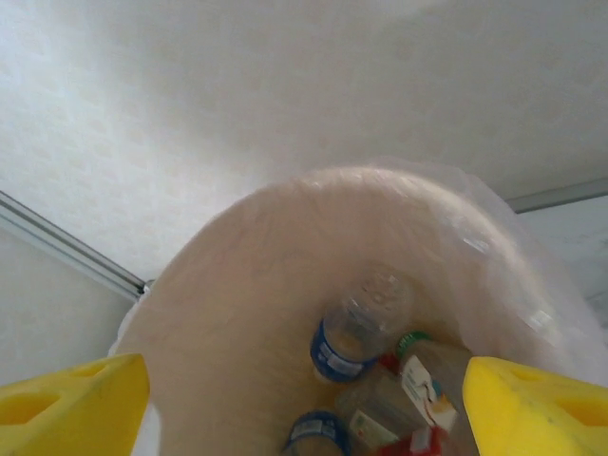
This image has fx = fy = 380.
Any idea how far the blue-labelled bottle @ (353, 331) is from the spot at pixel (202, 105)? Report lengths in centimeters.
Roughly 31.1 cm
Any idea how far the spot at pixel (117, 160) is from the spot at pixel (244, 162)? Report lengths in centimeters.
Roughly 18.9 cm
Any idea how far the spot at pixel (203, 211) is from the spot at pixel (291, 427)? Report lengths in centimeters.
Roughly 36.8 cm
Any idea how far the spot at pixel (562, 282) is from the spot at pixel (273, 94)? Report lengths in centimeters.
Roughly 35.6 cm
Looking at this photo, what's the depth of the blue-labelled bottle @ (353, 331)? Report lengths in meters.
Roughly 0.375 m
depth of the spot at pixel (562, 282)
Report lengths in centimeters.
Roughly 14.9 cm
